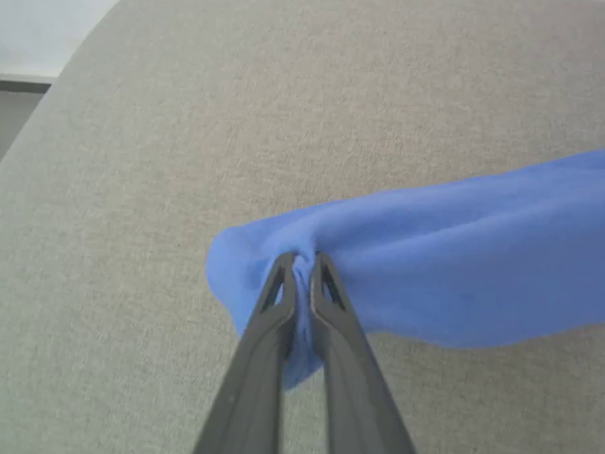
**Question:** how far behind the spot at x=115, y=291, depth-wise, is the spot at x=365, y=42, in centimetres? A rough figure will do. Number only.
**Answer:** 6

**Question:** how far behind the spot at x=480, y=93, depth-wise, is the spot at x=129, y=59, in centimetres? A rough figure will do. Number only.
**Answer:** 7

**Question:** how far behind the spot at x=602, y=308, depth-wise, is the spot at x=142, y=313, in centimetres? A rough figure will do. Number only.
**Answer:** 5

